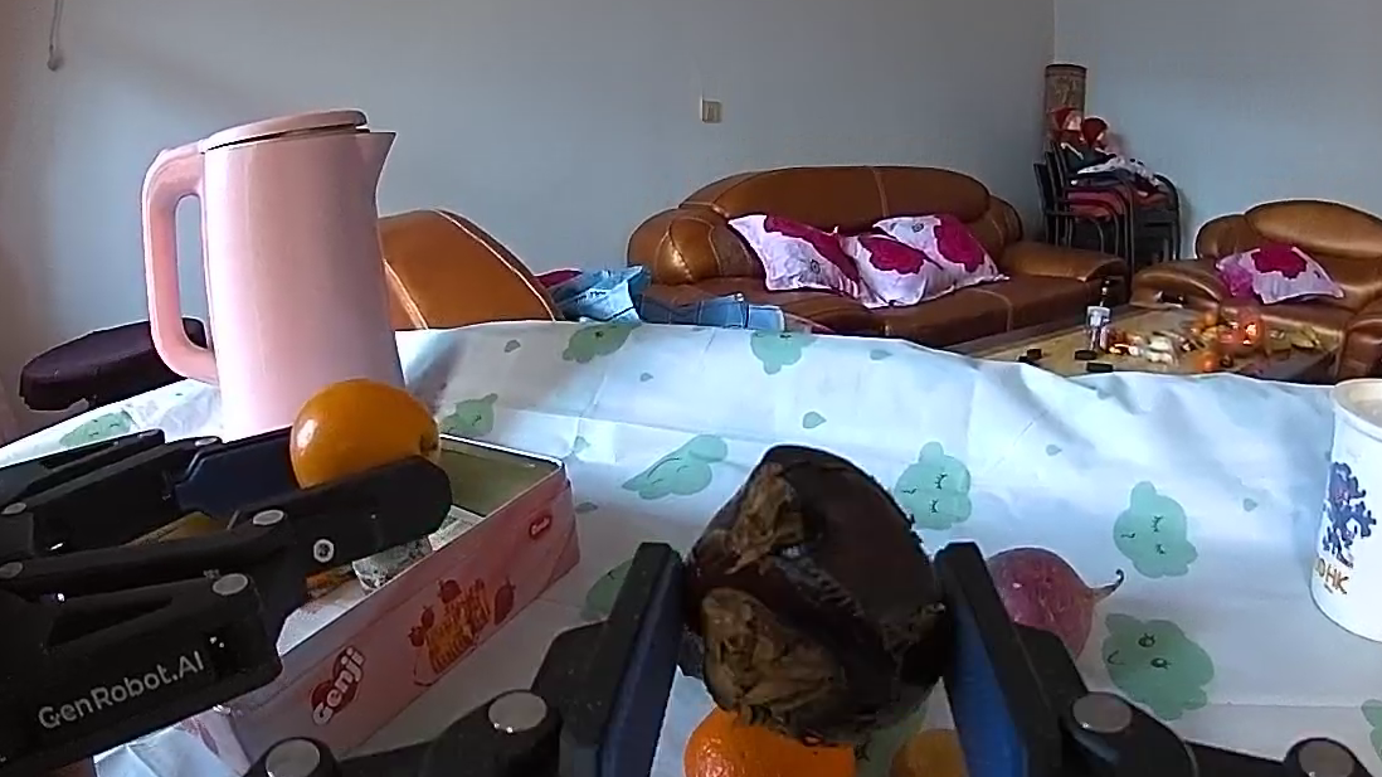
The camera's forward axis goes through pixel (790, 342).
- What would the coordinates of the pink kettle be in the camera's reference frame (x right, y down, z forward), in meters?
= (-0.316, -0.108, 0.388)
